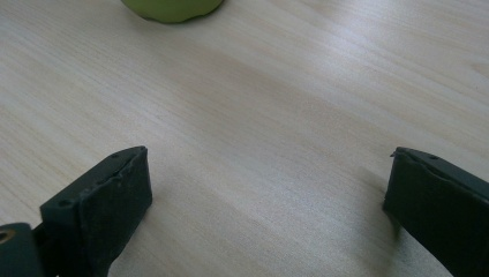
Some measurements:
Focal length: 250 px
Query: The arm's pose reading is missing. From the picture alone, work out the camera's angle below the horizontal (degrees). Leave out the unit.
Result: 64
